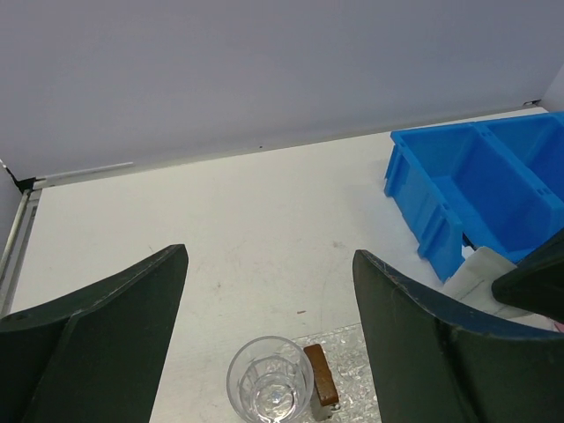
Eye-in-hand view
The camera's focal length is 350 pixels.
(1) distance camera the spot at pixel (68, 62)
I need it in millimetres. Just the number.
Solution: 521
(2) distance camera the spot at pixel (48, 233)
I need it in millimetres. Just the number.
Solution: 561
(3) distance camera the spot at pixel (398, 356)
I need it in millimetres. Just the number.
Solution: 91
